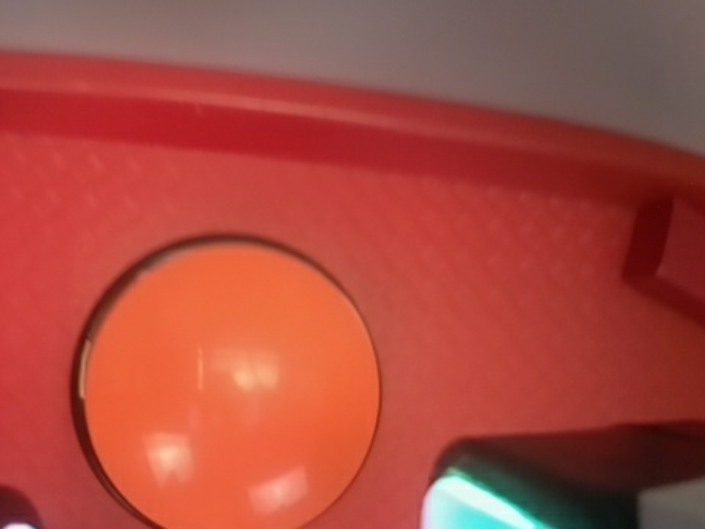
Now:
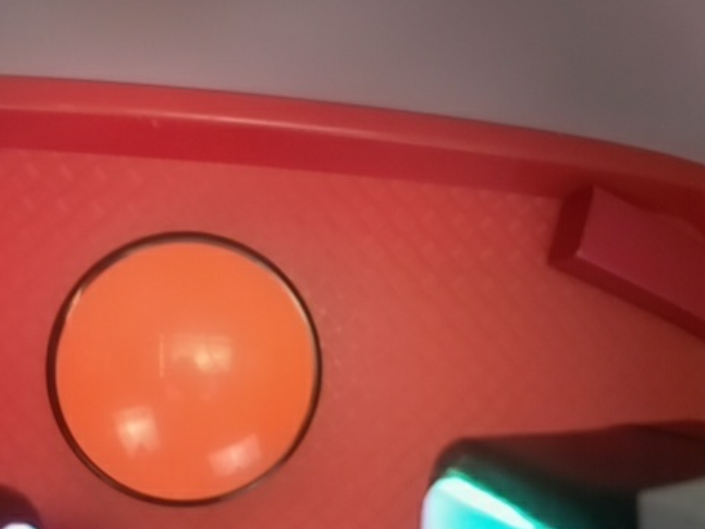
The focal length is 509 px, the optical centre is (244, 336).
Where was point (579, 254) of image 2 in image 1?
[660, 272]
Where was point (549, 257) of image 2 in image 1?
[623, 273]
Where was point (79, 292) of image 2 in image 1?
[111, 299]
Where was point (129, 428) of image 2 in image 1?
[161, 454]
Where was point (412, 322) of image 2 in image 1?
[476, 340]
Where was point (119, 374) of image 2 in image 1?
[154, 394]
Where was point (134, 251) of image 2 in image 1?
[174, 254]
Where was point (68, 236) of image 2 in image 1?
[96, 235]
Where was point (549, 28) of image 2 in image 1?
[643, 18]
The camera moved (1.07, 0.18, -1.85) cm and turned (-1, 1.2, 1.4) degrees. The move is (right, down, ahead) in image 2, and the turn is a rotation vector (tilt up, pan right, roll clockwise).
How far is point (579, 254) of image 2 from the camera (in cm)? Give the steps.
Match in image 1: (660, 272)
Lens distortion: too large to triangulate
Depth by eye: about 17.2 cm
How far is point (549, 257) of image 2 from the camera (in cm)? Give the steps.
Match in image 1: (623, 273)
Lens distortion: too large to triangulate
Depth by eye: about 18.5 cm
